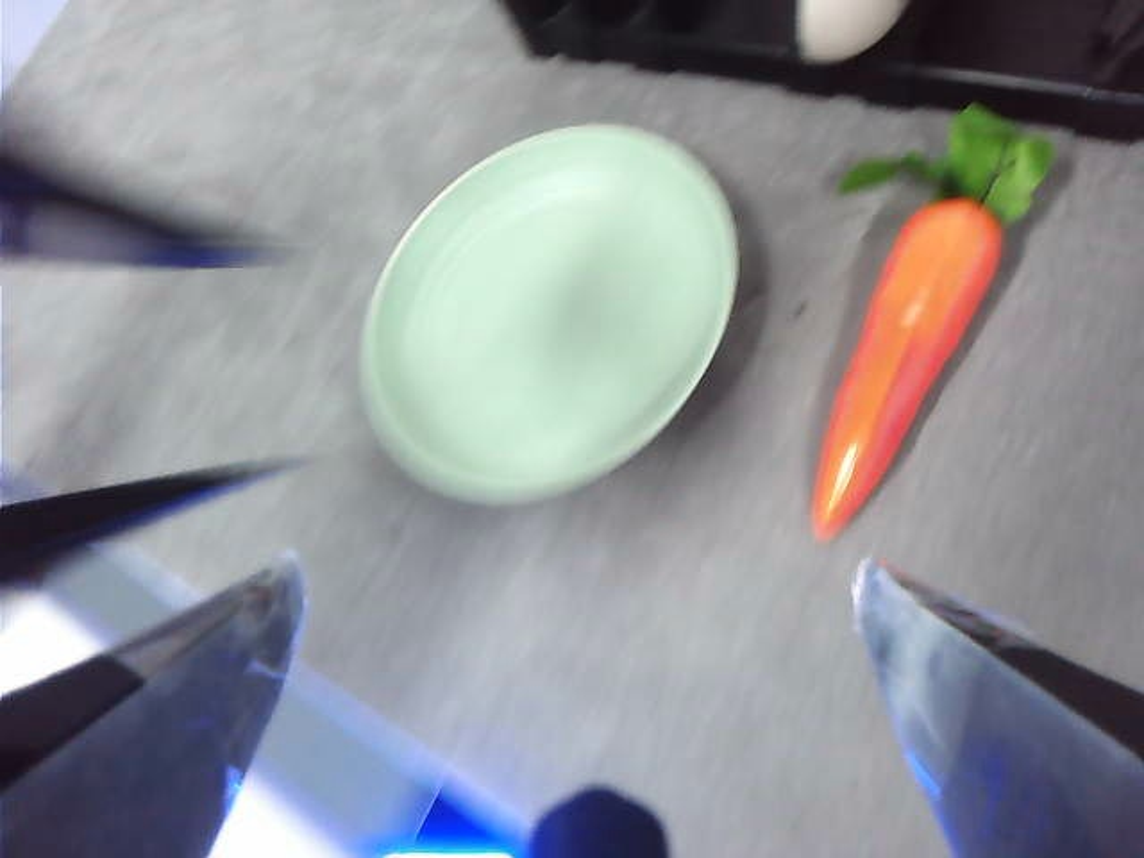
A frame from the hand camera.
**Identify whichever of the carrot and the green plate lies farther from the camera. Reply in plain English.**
The green plate sits farther back.

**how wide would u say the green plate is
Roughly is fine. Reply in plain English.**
Probably around 22 cm.

